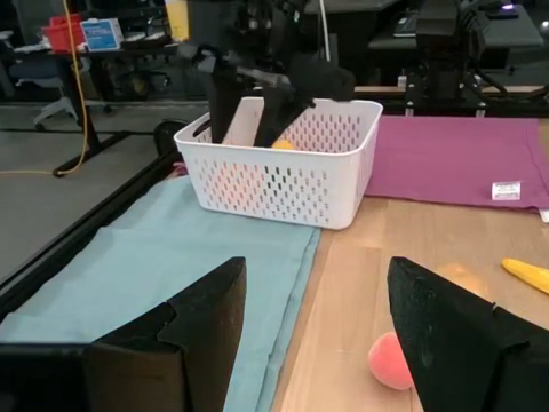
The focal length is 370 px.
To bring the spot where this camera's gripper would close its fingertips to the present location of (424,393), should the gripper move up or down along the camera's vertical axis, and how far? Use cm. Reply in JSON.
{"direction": "down", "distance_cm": 2.2}

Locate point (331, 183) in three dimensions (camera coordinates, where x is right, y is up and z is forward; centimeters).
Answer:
(4.9, 1.9, 31.7)

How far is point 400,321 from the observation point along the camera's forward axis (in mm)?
94

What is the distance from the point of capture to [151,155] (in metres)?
2.601

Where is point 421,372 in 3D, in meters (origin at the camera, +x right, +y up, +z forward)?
(0.034, -0.039, 0.084)

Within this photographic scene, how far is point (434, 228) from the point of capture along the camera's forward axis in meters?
0.345

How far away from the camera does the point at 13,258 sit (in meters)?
1.740

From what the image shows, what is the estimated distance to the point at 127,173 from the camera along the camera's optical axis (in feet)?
7.816

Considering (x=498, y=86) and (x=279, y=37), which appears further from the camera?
(x=498, y=86)

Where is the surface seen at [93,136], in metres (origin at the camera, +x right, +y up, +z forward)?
(-1.296, 0.496, 2.687)

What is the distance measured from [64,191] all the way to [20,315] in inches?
87.74

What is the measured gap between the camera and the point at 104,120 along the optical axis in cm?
336.8

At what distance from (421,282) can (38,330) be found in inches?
11.79

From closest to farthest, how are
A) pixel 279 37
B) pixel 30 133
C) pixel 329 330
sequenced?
pixel 329 330
pixel 279 37
pixel 30 133

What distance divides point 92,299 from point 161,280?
0.056 meters

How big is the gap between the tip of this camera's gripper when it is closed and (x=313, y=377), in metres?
0.150

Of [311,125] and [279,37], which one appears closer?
[279,37]

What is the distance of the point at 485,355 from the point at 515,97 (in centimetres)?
62.9

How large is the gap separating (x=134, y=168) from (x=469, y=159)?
90.39 inches

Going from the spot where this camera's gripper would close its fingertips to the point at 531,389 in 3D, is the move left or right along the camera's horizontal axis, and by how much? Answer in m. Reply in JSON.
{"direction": "right", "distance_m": 0.023}

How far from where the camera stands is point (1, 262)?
171.4 cm

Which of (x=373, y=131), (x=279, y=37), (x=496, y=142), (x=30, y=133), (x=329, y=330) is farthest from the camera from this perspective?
(x=30, y=133)

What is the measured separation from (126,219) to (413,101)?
1.530 feet

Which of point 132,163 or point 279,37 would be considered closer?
point 279,37

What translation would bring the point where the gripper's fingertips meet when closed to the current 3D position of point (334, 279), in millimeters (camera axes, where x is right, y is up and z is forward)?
(36, -40, 192)

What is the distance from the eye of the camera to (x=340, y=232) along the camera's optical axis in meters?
0.352

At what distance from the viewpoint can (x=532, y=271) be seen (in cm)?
27.2
